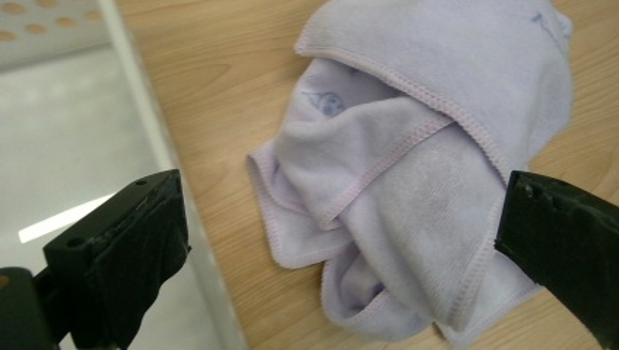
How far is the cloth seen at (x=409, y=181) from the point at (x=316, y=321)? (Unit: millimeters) 103
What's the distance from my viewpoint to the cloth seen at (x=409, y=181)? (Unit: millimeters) 153
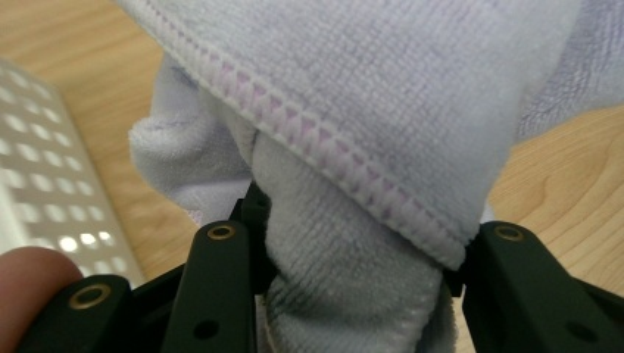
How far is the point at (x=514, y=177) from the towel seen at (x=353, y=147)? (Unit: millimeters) 195
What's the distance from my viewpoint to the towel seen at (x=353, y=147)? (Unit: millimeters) 60
